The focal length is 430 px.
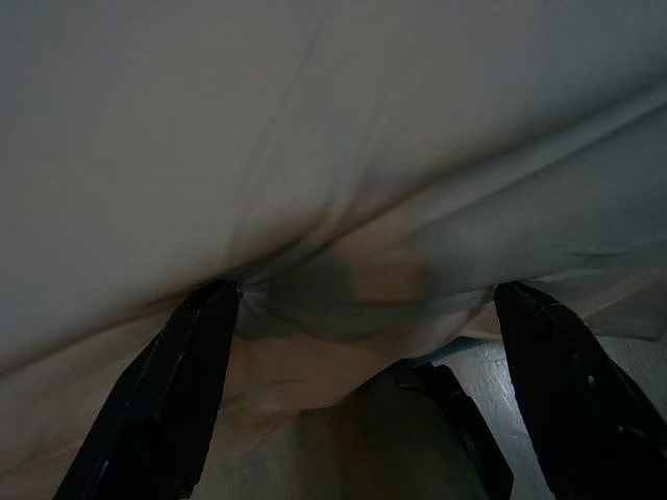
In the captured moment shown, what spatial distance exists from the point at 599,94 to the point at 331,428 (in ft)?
0.615

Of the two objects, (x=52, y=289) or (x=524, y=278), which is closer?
(x=52, y=289)

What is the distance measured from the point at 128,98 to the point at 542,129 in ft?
0.242

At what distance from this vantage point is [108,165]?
0.244 feet

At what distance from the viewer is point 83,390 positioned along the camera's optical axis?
108mm

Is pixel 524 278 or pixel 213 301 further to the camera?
pixel 524 278

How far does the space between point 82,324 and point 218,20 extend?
0.063 meters

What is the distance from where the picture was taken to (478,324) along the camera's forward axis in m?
0.130

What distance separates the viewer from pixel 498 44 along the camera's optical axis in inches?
2.74

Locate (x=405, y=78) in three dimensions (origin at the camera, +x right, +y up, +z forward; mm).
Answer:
(12, 29, 72)

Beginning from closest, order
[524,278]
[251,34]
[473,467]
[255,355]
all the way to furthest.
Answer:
[251,34] → [524,278] → [255,355] → [473,467]

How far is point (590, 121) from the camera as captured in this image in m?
0.080

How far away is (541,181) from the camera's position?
8.9 cm

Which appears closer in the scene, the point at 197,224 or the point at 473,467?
the point at 197,224

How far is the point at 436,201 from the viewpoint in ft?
0.292

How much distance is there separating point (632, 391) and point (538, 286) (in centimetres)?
4.7

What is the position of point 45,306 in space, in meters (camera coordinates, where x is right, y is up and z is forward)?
(-0.055, -0.011, 0.080)

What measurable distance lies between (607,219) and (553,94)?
4.0cm

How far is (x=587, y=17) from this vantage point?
0.068 metres

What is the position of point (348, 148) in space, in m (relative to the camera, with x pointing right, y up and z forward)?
(0.002, 0.018, 0.076)

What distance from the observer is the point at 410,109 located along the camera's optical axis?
0.241ft

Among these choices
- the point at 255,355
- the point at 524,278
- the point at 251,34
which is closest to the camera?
the point at 251,34
